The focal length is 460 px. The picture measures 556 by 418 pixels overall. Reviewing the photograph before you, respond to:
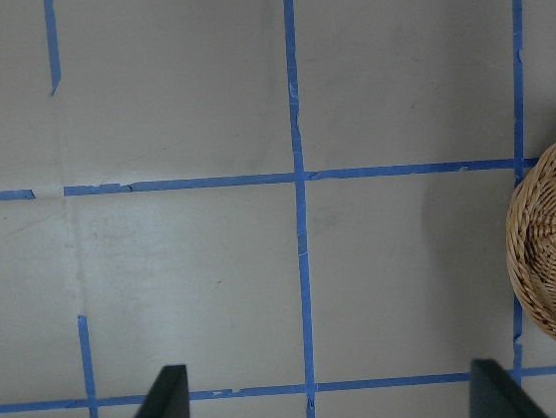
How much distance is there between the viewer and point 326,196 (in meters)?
0.495

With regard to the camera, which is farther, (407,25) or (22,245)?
(22,245)

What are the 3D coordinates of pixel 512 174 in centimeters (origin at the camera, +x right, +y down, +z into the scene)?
(25.5, -3.8, 48.9)

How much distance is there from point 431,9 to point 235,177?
0.881ft

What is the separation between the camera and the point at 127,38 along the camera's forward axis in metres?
0.475

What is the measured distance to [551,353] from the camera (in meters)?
0.516

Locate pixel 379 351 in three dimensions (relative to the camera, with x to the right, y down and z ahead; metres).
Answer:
(0.114, 0.161, 0.517)

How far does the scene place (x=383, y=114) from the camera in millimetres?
483

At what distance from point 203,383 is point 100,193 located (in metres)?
0.239

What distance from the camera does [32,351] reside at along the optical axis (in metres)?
0.520

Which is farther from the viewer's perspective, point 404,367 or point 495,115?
point 404,367

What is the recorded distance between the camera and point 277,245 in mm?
502

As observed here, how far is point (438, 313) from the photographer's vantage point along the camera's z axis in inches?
20.12

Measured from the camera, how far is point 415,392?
523mm

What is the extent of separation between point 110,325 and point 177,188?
171 mm

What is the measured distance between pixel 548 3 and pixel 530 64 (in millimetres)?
64

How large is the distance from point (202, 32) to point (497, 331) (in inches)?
18.03

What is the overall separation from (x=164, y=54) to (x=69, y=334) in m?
0.321

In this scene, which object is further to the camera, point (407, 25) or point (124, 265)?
point (124, 265)

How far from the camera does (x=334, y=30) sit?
0.472 meters

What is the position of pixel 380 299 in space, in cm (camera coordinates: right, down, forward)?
(11.4, 10.1, 51.0)
